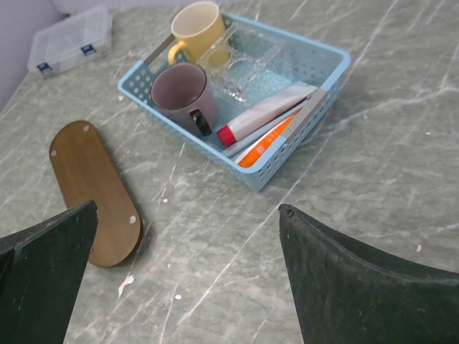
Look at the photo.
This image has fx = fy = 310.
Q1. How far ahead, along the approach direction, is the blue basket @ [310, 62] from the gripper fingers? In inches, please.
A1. 12.8 in

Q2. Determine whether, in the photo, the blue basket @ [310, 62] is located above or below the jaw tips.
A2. above

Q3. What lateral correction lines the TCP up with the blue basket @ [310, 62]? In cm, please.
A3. right: 16.8 cm

